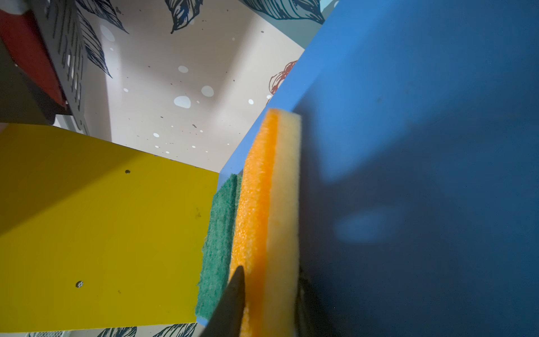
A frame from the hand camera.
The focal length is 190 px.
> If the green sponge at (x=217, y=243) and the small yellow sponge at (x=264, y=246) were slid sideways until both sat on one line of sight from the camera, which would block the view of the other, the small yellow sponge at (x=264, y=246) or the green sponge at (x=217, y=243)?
The small yellow sponge
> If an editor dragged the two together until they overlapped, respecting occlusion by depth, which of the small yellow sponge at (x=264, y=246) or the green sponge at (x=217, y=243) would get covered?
The green sponge
